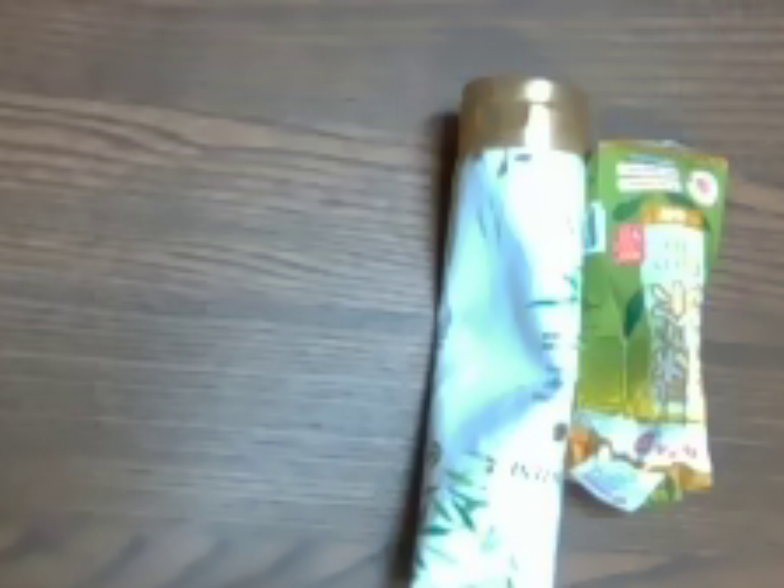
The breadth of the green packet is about 0.042 m.
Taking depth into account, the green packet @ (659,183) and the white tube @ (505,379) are 0.096 m apart.
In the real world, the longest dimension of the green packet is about 0.139 m.
